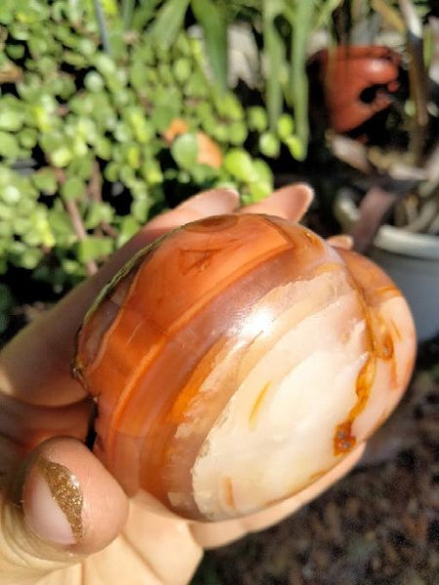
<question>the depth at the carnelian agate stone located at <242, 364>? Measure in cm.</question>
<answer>Roughly 21.7 cm from the viewpoint.</answer>
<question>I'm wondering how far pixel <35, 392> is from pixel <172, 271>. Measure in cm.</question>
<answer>About 8.5 cm apart.</answer>
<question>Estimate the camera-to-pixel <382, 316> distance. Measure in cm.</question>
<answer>The depth is 24.5 cm.</answer>
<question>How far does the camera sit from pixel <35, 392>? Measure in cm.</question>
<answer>Approximately 28.9 cm.</answer>
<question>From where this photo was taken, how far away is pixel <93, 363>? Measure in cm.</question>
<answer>It's about 22.5 cm away.</answer>
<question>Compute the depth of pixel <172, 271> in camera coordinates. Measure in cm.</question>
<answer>The camera is 22.1 cm from pixel <172, 271>.</answer>
